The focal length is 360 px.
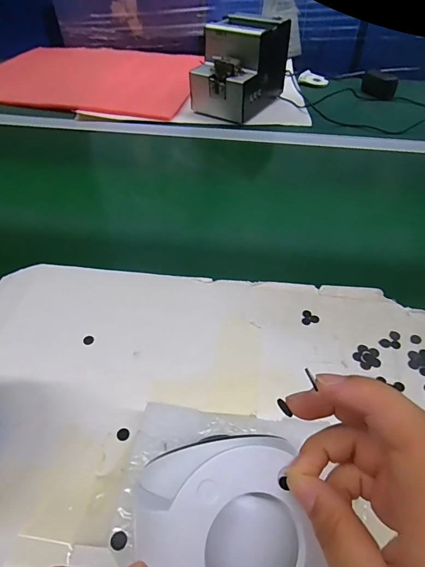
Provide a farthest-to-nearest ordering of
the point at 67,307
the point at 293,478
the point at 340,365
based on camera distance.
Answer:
the point at 67,307
the point at 340,365
the point at 293,478

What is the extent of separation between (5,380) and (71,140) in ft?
2.804

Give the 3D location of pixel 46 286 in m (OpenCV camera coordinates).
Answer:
(-0.190, 0.003, 0.417)

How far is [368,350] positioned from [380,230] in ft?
2.973

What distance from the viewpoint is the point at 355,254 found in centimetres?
119.3

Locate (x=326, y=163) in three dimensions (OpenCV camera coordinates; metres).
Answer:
(0.367, -0.384, 1.167)

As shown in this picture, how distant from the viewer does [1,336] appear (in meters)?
0.375

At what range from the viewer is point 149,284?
1.348ft

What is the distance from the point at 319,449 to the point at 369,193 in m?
1.144

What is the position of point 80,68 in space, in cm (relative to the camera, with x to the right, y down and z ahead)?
(-36.9, -60.0, 101.4)

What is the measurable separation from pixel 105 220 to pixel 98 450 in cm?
99.0

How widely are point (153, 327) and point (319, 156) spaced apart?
3.221 feet

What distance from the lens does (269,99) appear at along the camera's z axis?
80.1 cm

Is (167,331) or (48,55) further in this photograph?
(48,55)

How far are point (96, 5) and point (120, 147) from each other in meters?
0.358

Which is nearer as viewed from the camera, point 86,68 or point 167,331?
point 167,331

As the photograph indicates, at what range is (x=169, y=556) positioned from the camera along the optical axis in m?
0.158

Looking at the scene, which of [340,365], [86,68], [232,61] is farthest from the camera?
[86,68]

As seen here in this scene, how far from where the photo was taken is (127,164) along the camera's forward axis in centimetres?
112.8

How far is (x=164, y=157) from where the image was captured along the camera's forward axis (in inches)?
45.37

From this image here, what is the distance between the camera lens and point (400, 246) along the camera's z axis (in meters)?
1.127

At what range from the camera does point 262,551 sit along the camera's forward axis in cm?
18.0
